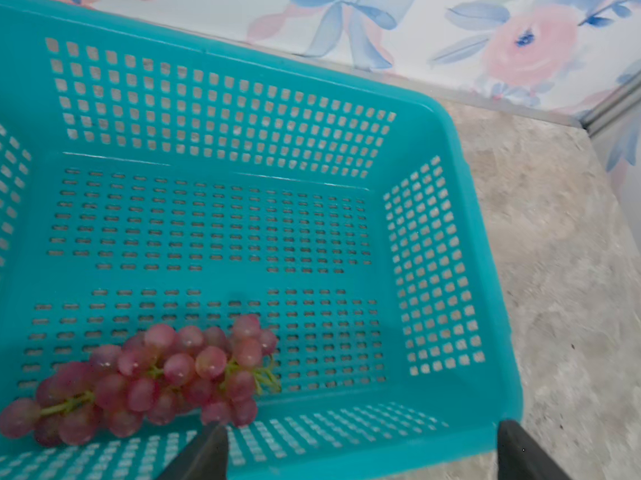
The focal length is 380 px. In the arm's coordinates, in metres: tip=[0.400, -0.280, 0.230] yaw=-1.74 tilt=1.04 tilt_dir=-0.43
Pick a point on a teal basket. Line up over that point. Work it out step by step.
Teal basket: pixel (97, 174)
Where the gripper would land: (264, 443)
Error right in the picture ≈ -0.139 m
Error up in the picture ≈ 0.174 m
Picture right, in the arm's axes = (cos(yaw), sin(yaw)) = (cos(-1.74), sin(-1.74)) = (-0.168, -0.986)
Picture up, in the arm's axes = (-sin(yaw), cos(yaw)) = (0.986, -0.168)
Move = error right × picture right + error up × picture up = -0.139 × (-0.168, -0.986) + 0.174 × (0.986, -0.168) = (0.195, 0.108) m
Target = tip + move = (0.400, -0.280) + (0.195, 0.108) = (0.595, -0.172) m
Distance to move = √(0.195² + 0.108²) = 0.223 m
Lined up before moving (within 0.02 m)? 0.223 ≥ 0.02, so no
